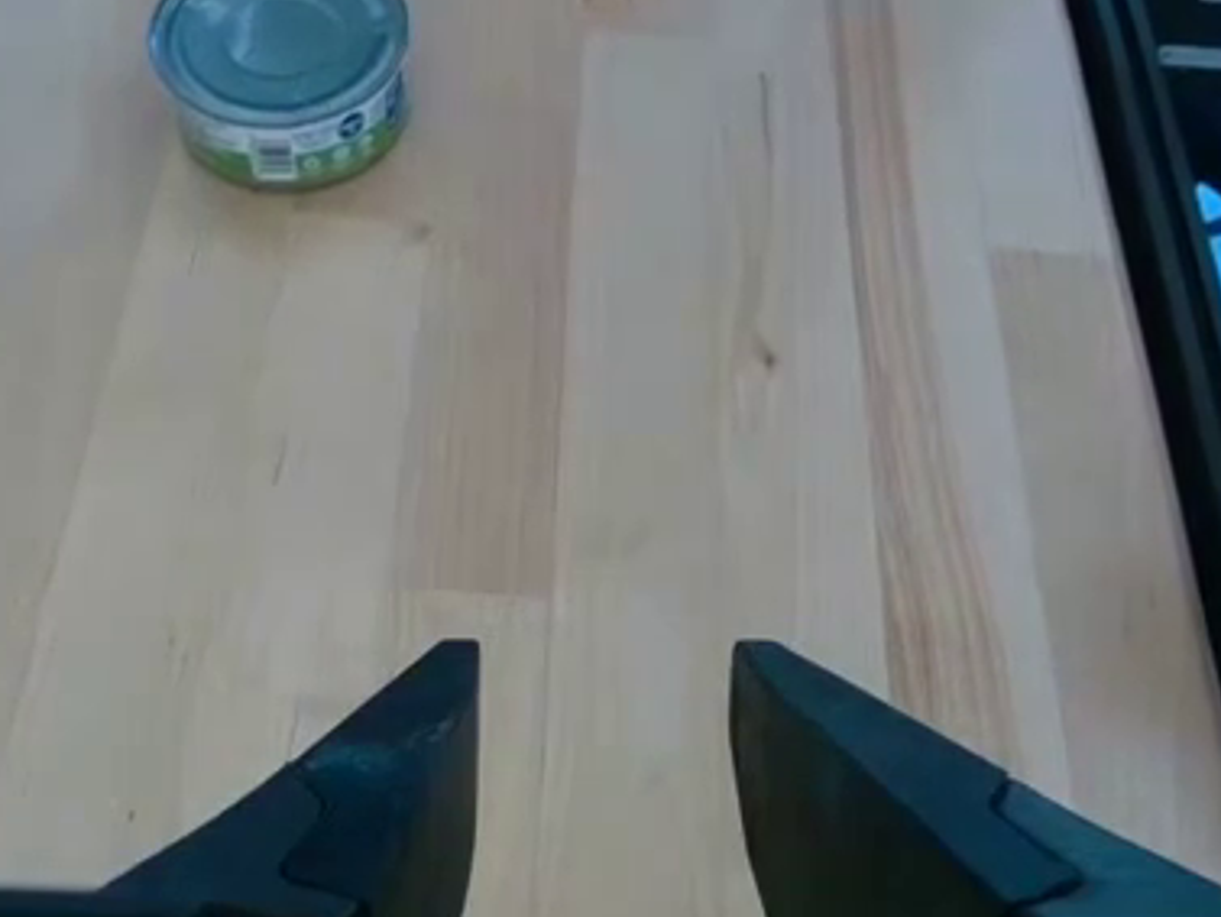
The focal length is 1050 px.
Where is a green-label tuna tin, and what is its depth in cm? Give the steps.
Pixel: (283, 17)
Edges: (157, 66), (399, 66)
Apparent span = 399 − 157 = 242 px
Real span ≈ 7.7 cm
Distance = focal length × real span ÷ apparent span = 1050 × 7.7 ÷ 242 = 33.4 cm
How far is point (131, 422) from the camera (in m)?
0.31
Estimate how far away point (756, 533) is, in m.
0.30
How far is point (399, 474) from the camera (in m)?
0.31
